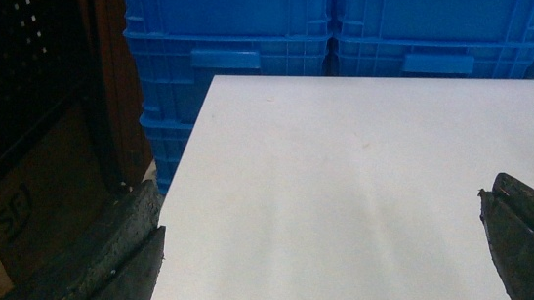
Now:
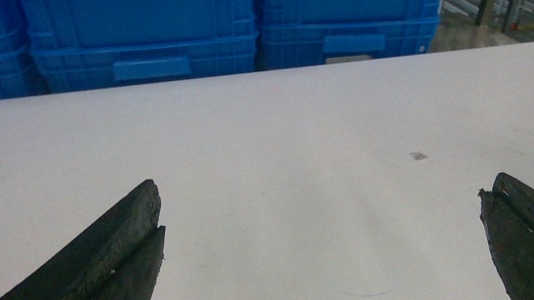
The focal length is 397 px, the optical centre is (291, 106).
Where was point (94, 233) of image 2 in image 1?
on the gripper
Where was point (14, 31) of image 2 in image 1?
[331, 19]
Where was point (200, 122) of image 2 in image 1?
[513, 122]
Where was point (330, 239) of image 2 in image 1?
out of view
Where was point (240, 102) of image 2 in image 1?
out of view
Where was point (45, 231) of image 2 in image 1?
[435, 199]
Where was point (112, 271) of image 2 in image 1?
on the gripper
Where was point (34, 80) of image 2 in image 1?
[328, 63]
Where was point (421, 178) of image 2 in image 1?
out of view
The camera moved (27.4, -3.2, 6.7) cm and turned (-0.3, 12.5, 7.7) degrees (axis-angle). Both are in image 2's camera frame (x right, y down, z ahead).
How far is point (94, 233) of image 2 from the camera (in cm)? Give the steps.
Same point in image 1: it moves with the camera, so can't triangulate
Estimated depth ≈ 7.9 cm
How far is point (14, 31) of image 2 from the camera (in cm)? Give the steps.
Same point in image 1: (331, 19)
Lens distortion: small
Corrected for the turn = (331, 19) rotated by (0.3, -12.5, -7.7) degrees = (232, 18)
Shift in x = 232 − 14 = 218 px
Pixels from centre = 232 − 291 = -59 px
Depth = (focal length × move right − pixels from centre × move ahead) / shift = (397 × 27.4 − (-59) × 6.7) / 218 = (10877.8 − (-395.3)) / 218 = 11273.1 / 218 = 51.7 cm
